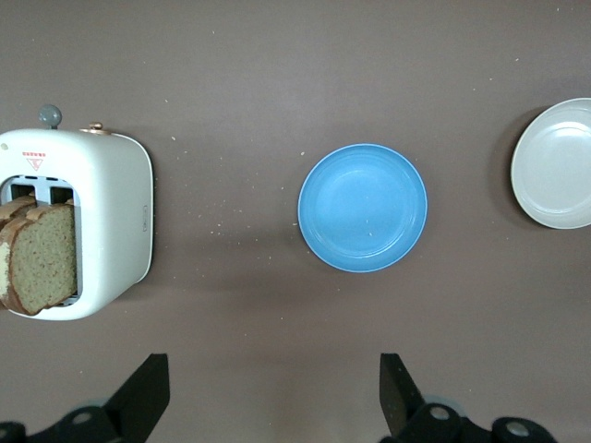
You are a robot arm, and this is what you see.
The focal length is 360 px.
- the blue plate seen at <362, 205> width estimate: 0.20 m.
